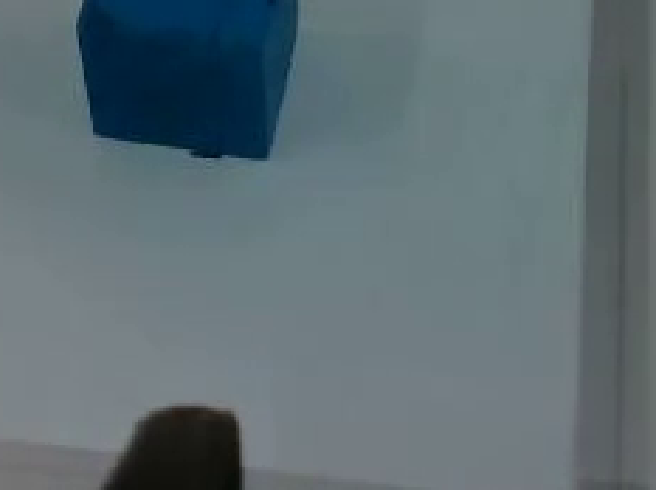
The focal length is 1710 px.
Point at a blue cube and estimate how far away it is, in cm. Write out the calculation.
Position in the image: (192, 18)
Edge pixels: (81, 11), (293, 39)
Span in pixels = sqrt((293 - 81)^2 + (39 - 11)^2) = 214 px
Physical span: about 5.8 cm
Distance = focal length * physical span / span in pixels = 1710 * 5.8 / 214 = 46.3 cm
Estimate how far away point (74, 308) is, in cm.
43.6
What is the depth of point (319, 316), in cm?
43.4
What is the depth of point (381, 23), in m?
0.498
